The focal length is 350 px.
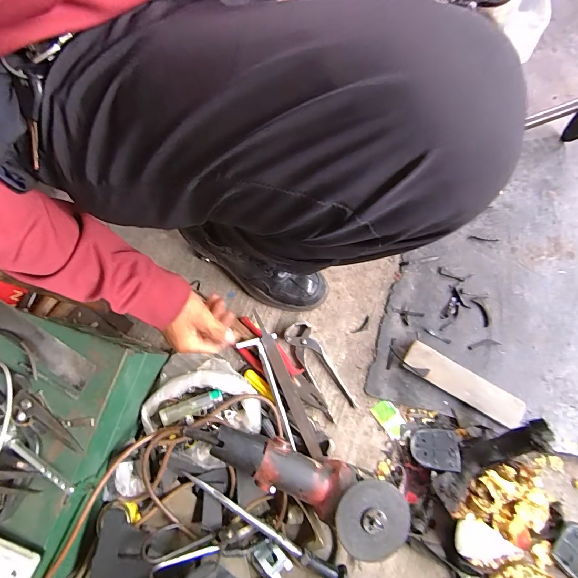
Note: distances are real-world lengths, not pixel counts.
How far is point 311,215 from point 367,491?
384 mm

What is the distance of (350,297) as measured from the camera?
0.582 m

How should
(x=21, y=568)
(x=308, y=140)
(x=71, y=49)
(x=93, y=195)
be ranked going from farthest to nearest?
(x=21, y=568)
(x=93, y=195)
(x=71, y=49)
(x=308, y=140)

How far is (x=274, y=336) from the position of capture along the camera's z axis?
550mm

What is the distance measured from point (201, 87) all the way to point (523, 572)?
660mm

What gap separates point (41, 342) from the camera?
0.411 m

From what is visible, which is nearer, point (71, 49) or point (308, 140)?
point (308, 140)

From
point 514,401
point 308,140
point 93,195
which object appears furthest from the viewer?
point 514,401

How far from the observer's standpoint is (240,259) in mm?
522

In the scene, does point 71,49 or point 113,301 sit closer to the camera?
point 71,49

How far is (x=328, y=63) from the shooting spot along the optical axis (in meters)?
0.166

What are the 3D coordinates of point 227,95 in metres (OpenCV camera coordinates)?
(-0.033, -0.103, 0.189)

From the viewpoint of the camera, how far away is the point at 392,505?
0.434m

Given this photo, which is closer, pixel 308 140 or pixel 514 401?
pixel 308 140

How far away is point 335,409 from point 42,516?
380 mm

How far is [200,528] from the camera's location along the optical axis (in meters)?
0.464

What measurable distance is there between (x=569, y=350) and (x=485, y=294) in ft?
0.487

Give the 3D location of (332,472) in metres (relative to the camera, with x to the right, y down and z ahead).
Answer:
(0.057, 0.242, 0.459)

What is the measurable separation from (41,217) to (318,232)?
269 millimetres

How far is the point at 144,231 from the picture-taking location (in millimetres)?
619

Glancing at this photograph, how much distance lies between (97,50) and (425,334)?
523 millimetres

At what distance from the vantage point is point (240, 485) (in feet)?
1.589

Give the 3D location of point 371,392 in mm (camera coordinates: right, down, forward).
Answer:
(128, 160, 540)
